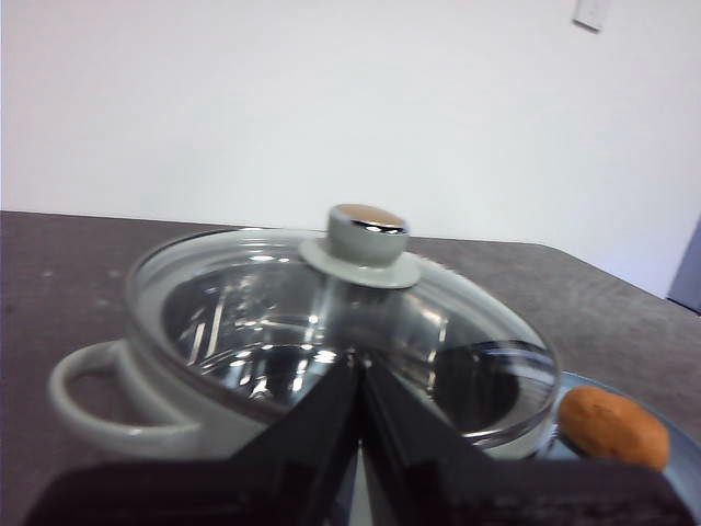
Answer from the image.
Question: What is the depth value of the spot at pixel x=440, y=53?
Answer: 0.880 meters

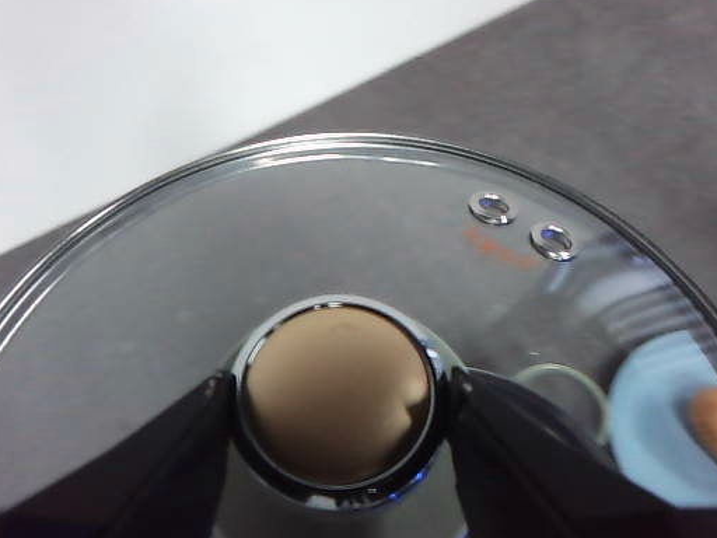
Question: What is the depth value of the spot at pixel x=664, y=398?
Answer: 0.471 meters

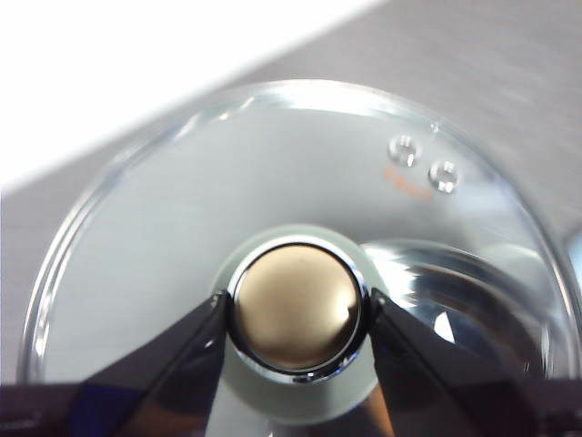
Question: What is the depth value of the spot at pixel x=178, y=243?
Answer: 0.545 meters

